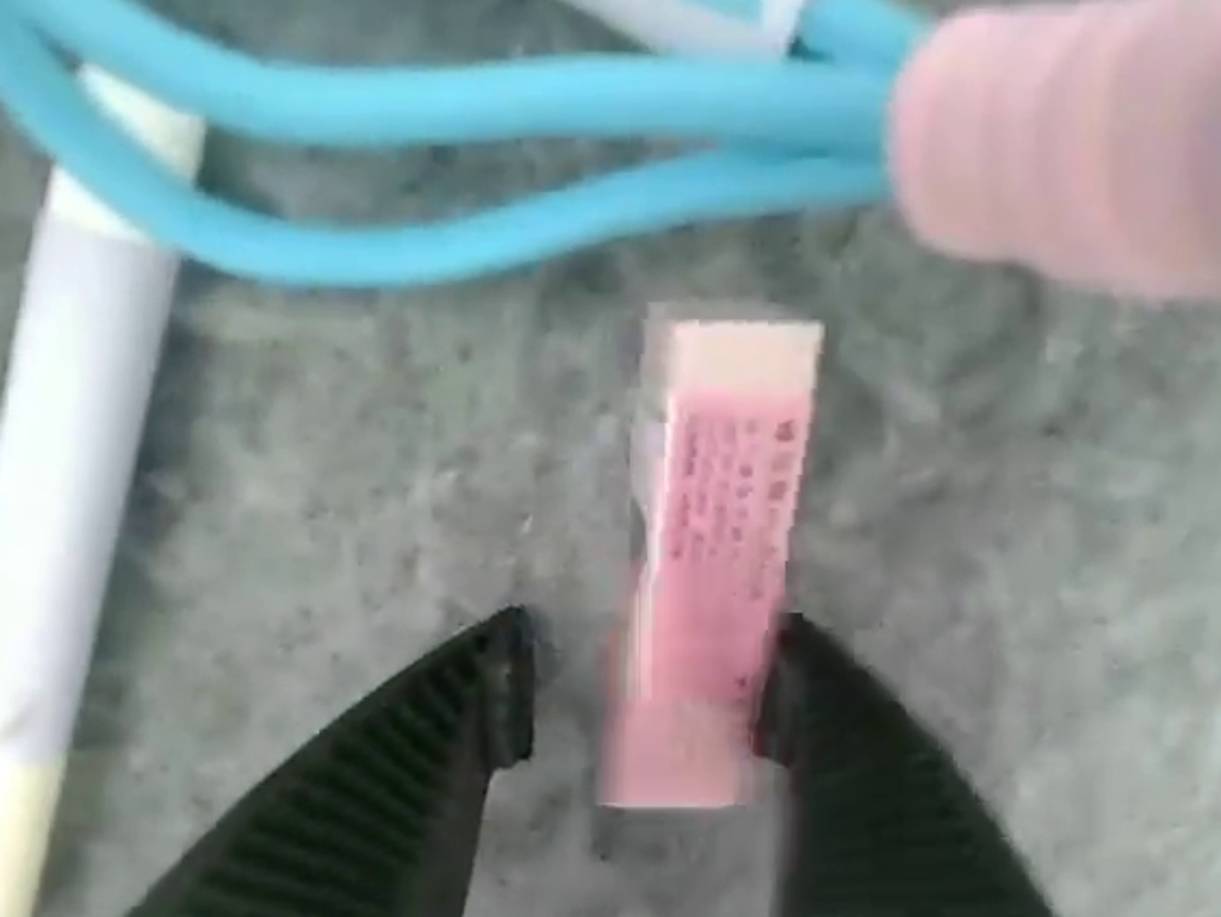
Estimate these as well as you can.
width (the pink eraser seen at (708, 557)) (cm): 1.7
